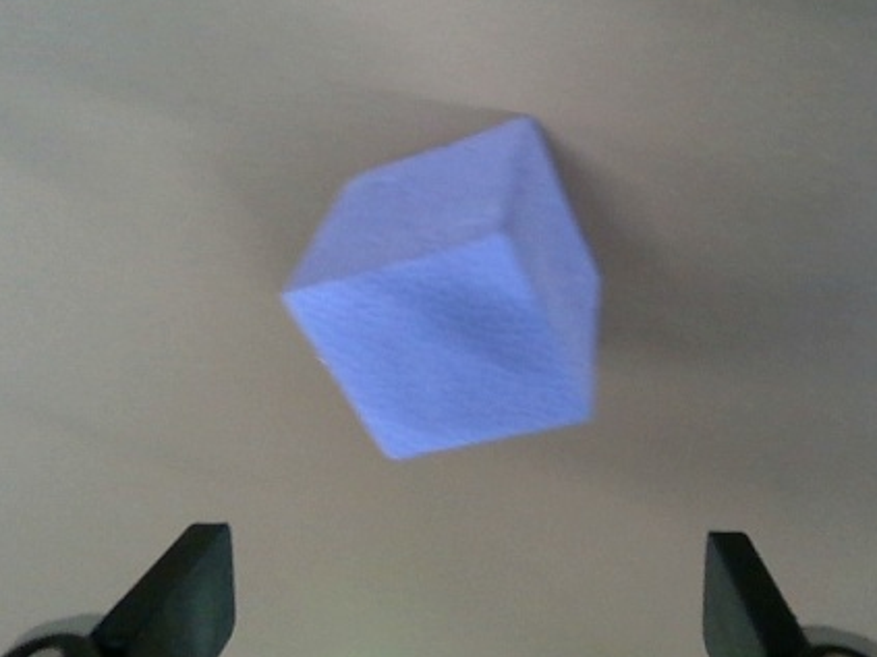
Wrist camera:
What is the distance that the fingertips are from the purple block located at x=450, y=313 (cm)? approximately 5.8 centimetres
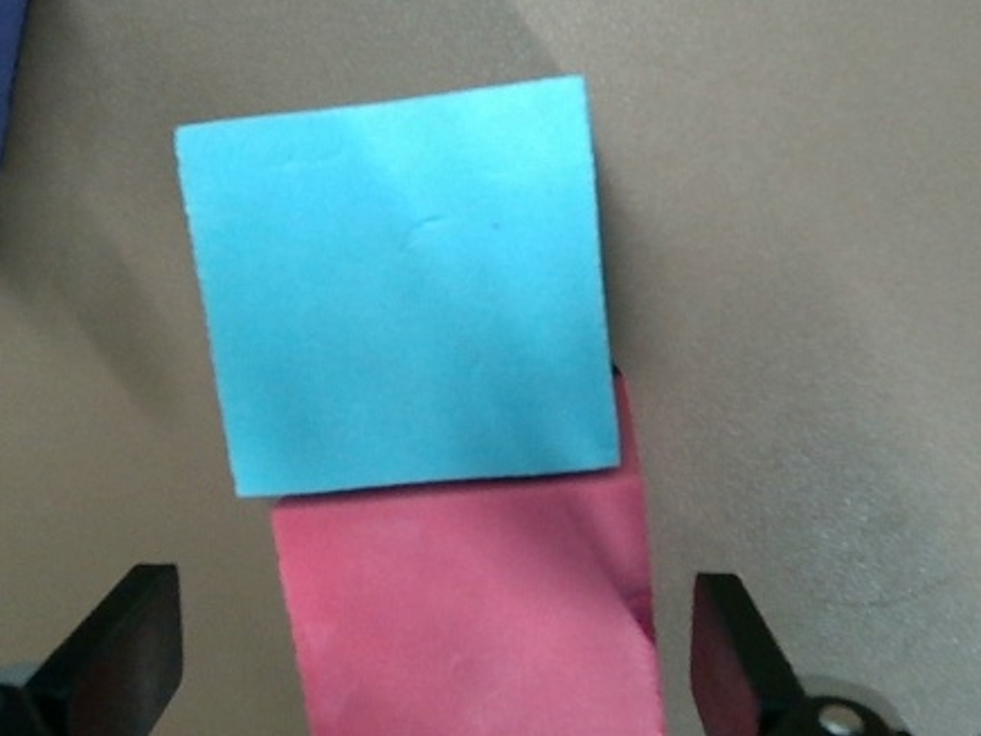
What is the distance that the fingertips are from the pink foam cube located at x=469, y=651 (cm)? approximately 2.3 centimetres
